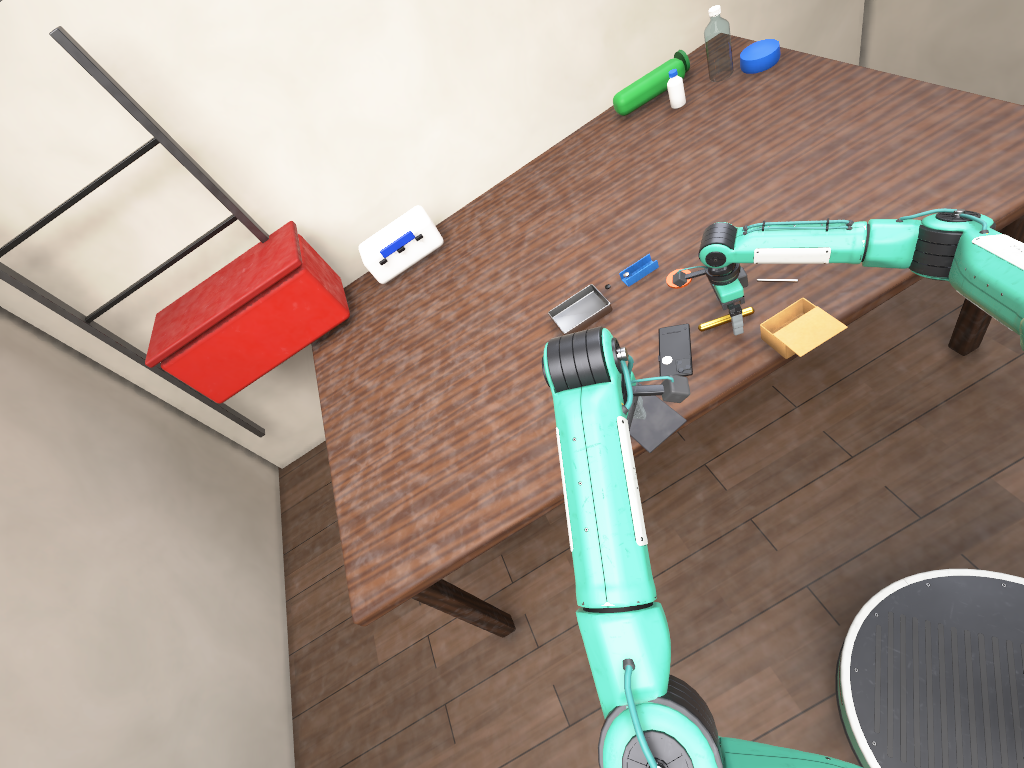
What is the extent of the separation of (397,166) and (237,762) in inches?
84.94

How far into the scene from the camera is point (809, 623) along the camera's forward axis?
142.1 cm

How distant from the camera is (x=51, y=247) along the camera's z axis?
5.685 feet

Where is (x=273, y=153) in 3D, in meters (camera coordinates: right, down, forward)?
(-0.852, -0.823, 1.794)

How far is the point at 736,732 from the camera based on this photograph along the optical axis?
1355 millimetres

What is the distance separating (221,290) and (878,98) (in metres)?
2.13

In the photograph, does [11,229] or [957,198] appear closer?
[957,198]

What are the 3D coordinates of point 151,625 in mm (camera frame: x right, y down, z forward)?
(-1175, 787, 1637)

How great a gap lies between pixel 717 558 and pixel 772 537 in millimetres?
181

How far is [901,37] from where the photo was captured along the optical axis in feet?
7.29

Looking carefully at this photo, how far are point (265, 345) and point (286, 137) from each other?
74.0 centimetres

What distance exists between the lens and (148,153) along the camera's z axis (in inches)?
65.50

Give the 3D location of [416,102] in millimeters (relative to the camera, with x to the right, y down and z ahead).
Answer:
(-353, -1040, 1855)

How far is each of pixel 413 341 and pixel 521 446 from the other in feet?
2.05

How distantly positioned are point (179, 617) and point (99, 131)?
1.62 m

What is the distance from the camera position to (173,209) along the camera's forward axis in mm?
1792

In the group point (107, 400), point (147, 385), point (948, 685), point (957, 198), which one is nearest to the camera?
point (948, 685)

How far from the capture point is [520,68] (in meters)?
1.91

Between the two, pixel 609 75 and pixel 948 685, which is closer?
pixel 948 685

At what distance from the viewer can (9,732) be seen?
3.889 ft

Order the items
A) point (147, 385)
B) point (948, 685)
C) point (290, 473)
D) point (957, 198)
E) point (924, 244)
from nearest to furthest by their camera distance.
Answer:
point (924, 244) → point (948, 685) → point (957, 198) → point (147, 385) → point (290, 473)

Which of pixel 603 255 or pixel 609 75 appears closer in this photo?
pixel 603 255

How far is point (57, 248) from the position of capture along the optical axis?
1.74 metres
